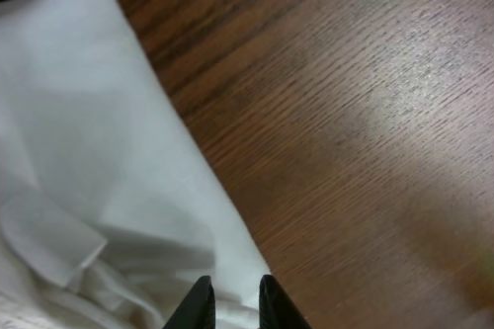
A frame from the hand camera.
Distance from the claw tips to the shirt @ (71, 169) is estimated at 7.4 cm.
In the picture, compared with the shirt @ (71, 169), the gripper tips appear lower.
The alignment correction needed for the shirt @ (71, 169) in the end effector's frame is 6.1 cm left and 2.4 cm up.
